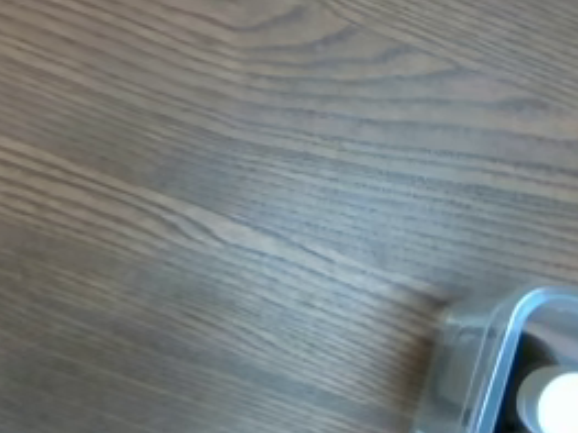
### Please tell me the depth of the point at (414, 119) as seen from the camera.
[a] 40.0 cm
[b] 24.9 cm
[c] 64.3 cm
[a] 40.0 cm

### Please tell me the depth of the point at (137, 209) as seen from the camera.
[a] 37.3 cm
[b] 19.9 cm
[a] 37.3 cm

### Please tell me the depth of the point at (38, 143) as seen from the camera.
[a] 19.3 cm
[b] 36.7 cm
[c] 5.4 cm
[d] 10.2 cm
[b] 36.7 cm

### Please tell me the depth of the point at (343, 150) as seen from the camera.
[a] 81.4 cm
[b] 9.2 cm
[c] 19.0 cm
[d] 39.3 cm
[d] 39.3 cm

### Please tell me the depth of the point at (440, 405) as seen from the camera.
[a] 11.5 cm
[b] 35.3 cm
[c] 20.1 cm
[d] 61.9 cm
[b] 35.3 cm

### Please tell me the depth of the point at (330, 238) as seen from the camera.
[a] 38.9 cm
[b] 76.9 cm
[a] 38.9 cm

